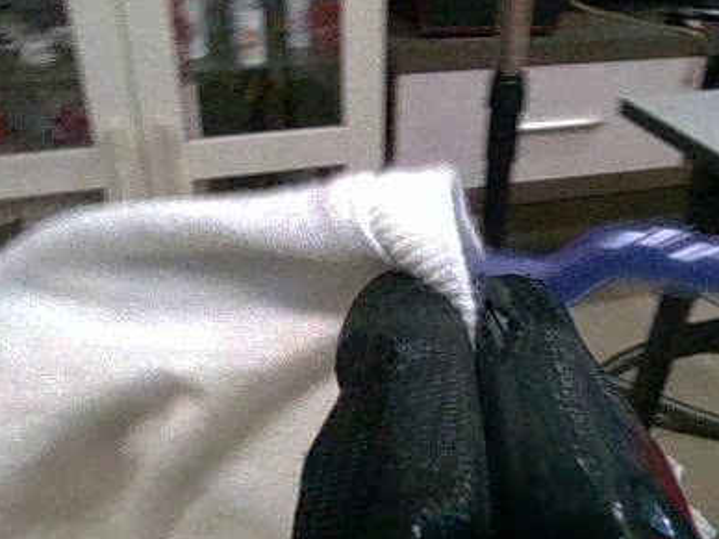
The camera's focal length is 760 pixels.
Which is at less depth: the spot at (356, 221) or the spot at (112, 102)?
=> the spot at (356, 221)
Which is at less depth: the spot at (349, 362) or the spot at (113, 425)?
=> the spot at (349, 362)
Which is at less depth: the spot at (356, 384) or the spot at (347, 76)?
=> the spot at (356, 384)
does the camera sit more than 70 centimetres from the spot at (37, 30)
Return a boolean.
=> true
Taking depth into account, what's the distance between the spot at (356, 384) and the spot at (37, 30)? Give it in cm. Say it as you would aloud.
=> one hundred seven centimetres
